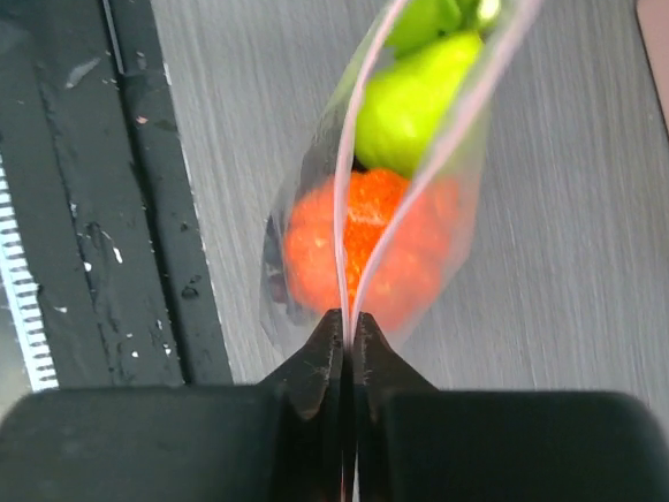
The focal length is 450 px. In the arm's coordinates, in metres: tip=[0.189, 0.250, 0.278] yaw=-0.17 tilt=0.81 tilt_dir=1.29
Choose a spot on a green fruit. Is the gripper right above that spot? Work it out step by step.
Green fruit: pixel (409, 96)
Going straight down, the gripper lands at: (322, 263)
Error right in the image ≈ 0.033 m
Error up in the image ≈ 0.092 m
Image right, in the arm's axes = (cos(yaw), sin(yaw)) = (cos(-0.17), sin(-0.17)) = (0.986, -0.169)
Image up, in the arm's axes = (-sin(yaw), cos(yaw)) = (0.169, 0.986)
Move = error right · image right + error up · image up = 0.033 · (0.986, -0.169) + 0.092 · (0.169, 0.986) = (0.048, 0.085) m
Target = tip + move = (0.189, 0.250) + (0.048, 0.085) = (0.237, 0.335) m
Distance to move = √(0.048² + 0.085²) = 0.098 m
Lined up (within 0.02 m)? 0.098 ≥ 0.02, so no
